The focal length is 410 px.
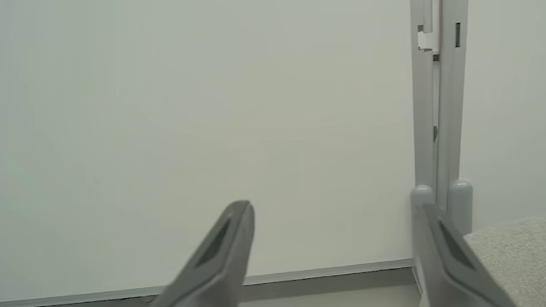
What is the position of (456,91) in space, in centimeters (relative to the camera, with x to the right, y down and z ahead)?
(29.0, -9.9, 61.8)

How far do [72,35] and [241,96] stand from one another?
0.856 feet

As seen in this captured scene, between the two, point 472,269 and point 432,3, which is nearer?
point 472,269

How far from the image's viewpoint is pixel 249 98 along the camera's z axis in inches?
25.78

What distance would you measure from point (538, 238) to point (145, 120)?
578mm

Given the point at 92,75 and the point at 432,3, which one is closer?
the point at 432,3

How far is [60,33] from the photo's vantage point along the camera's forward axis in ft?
2.110

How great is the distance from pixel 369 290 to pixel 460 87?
427 millimetres

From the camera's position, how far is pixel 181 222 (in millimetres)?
751

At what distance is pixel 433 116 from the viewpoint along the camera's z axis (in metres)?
0.646

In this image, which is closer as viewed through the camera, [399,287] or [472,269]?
[472,269]

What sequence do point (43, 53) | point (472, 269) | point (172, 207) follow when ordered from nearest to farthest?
1. point (472, 269)
2. point (43, 53)
3. point (172, 207)

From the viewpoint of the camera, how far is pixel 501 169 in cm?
65.6

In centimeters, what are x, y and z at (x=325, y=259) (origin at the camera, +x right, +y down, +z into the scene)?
(10.1, 20.3, 75.6)

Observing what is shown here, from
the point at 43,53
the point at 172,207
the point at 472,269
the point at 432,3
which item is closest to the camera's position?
the point at 472,269

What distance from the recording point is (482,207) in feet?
2.251

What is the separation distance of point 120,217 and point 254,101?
33.0 centimetres

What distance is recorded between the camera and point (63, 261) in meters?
0.806

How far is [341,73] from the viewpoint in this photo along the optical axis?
626 mm

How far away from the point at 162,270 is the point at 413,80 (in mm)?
577

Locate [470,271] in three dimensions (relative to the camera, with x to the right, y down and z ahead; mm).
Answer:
(41, 25, 79)

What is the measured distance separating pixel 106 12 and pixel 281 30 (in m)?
0.255

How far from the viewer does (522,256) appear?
12.70 inches
